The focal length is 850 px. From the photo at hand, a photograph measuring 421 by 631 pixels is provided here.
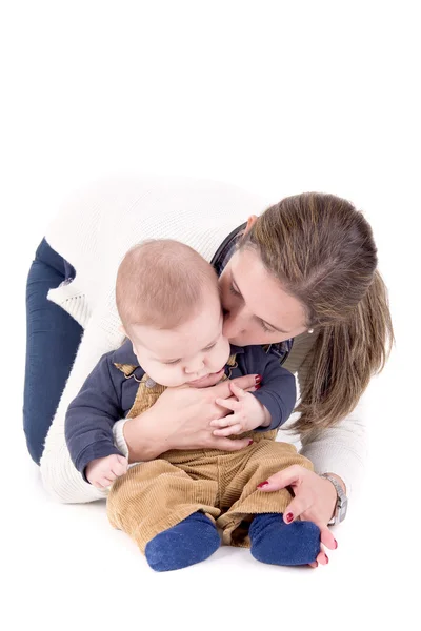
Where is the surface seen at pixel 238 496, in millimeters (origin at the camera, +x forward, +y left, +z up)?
(2227, -73, -474)

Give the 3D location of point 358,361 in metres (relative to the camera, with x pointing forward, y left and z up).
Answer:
(2.54, -0.44, -0.14)

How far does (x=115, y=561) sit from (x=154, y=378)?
466mm

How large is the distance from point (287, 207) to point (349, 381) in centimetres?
73

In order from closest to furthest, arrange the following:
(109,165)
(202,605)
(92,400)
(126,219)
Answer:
1. (202,605)
2. (92,400)
3. (126,219)
4. (109,165)

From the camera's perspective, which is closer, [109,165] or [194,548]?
[194,548]

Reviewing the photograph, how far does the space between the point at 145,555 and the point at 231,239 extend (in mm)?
892

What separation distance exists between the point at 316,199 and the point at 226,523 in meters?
0.85

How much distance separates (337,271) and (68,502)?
3.62 ft

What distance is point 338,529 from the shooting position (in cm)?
237

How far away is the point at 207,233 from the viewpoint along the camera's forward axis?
2477 mm

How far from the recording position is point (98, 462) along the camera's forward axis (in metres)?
2.15

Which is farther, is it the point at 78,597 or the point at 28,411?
the point at 28,411

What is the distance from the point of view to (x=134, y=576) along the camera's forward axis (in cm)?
203

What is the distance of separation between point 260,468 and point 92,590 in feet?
1.67

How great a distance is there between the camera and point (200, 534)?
6.70 ft

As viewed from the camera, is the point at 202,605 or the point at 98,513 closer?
the point at 202,605

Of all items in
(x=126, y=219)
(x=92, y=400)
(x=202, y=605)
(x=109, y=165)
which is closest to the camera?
(x=202, y=605)

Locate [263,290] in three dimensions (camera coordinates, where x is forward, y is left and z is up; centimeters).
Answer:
(204, -13, 6)

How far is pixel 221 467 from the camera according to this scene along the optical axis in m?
2.23

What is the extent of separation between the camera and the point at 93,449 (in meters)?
2.14

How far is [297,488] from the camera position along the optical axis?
2133 millimetres

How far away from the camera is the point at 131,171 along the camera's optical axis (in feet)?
10.5
